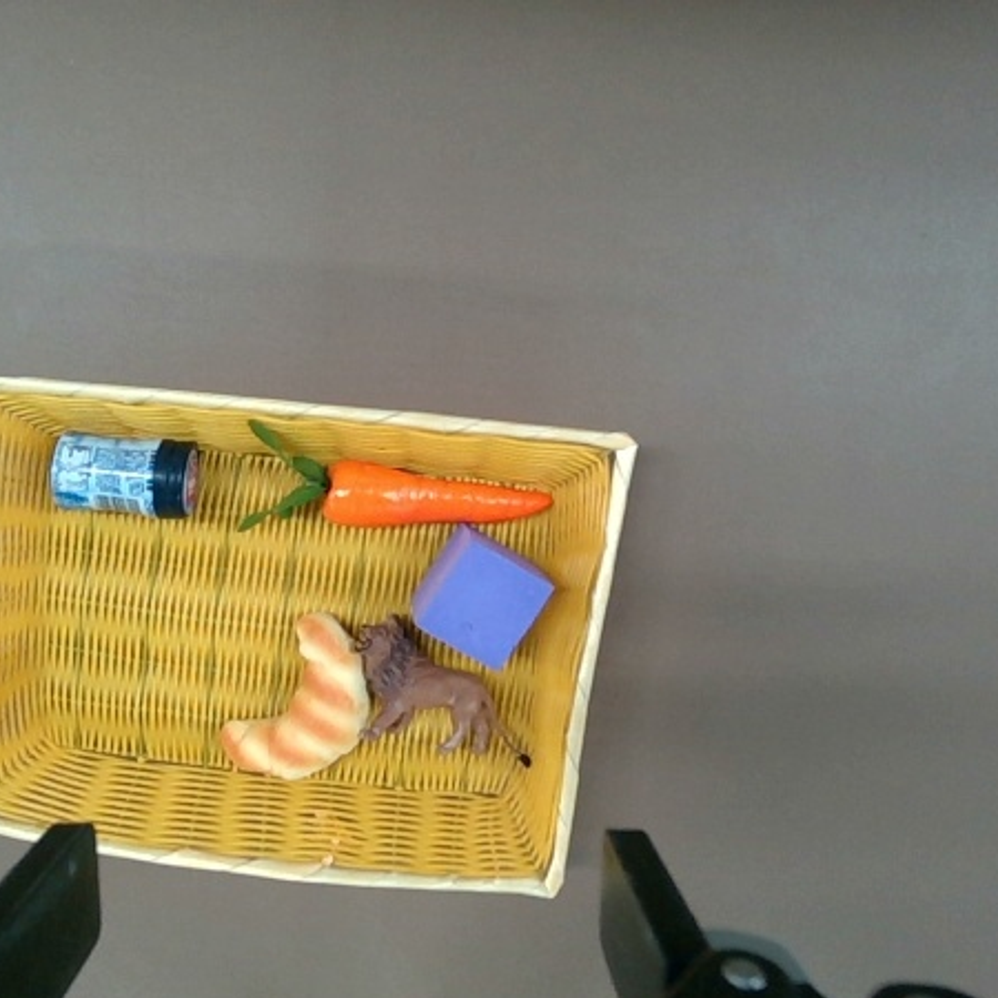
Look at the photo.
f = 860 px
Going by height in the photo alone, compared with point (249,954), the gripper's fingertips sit higher.
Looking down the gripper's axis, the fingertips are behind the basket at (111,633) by 16 in.
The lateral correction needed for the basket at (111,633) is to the left.
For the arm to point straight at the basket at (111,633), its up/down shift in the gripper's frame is 2 in down.
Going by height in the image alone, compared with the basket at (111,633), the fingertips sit lower.
